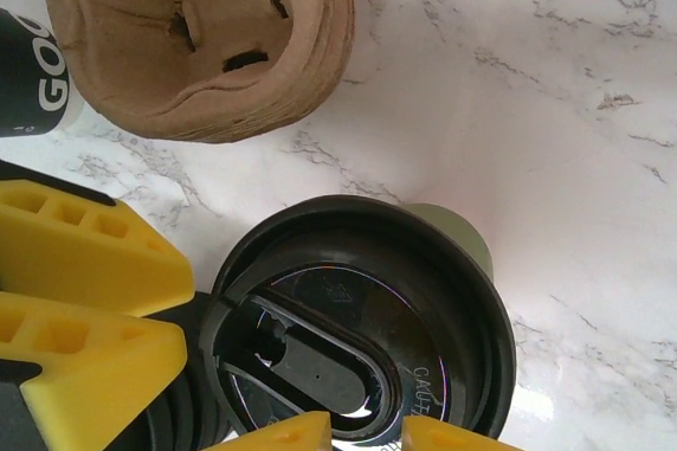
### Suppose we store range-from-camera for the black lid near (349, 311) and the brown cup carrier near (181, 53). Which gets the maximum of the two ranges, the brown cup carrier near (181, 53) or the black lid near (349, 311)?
the brown cup carrier

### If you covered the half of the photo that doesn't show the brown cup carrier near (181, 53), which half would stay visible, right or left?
left

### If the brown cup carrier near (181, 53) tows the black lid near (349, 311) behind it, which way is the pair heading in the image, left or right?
left

